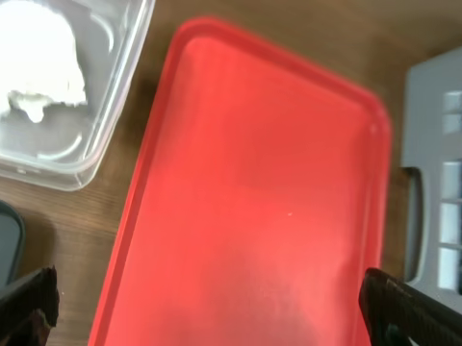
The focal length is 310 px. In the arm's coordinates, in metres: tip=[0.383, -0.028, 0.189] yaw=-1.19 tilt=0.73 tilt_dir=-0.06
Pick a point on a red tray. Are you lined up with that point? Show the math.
Red tray: pixel (247, 245)
Going straight down, the gripper lands at: (129, 251)
Gap right in the image ≈ 0.118 m
Gap up in the image ≈ 0.005 m
Image right, in the arm's axes = (cos(yaw), sin(yaw)) = (cos(-1.19), sin(-1.19)) = (0.372, -0.928)
Image up, in the arm's axes = (-sin(yaw), cos(yaw)) = (0.928, 0.372)
Move = gap right × image right + gap up × image up = 0.118 × (0.372, -0.928) + 0.005 × (0.928, 0.372) = (0.049, -0.108) m
New position = tip + move = (0.383, -0.028) + (0.049, -0.108) = (0.432, -0.136) m
Length of the move = √(0.049² + (-0.108)²) = 0.119 m
Lined up (within 0.02 m)? 0.119 ≥ 0.02, so no
